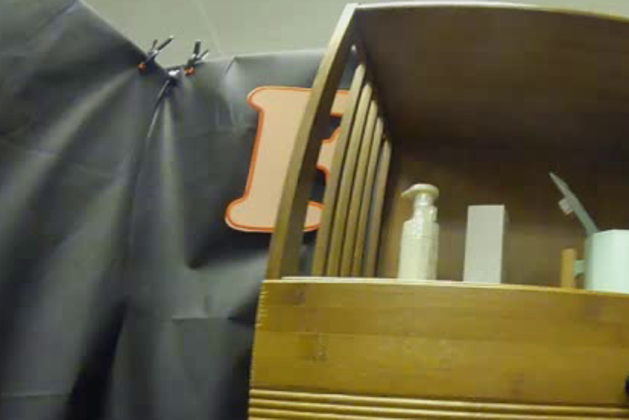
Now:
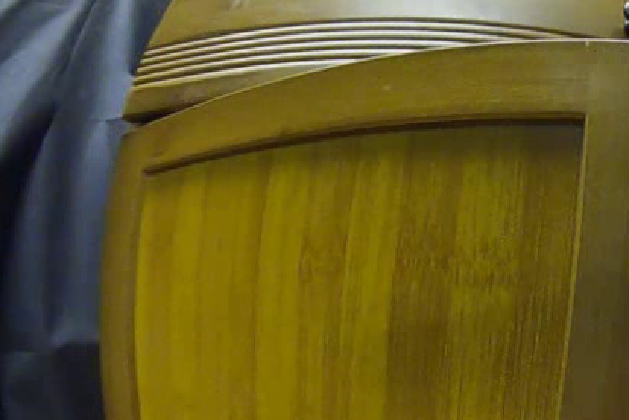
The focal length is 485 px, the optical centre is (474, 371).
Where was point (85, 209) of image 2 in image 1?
[165, 410]
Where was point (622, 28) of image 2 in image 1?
[625, 387]
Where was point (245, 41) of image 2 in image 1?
[337, 406]
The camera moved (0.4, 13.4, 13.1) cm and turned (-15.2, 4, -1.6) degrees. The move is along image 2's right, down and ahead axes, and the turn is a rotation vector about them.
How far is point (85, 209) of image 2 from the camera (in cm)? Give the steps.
In image 1: (165, 410)
Lens distortion: too large to triangulate
Depth ≈ 45.5 cm
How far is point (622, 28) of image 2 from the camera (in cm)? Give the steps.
In image 1: (625, 387)
Lens distortion: too large to triangulate
Depth ≈ 18.6 cm
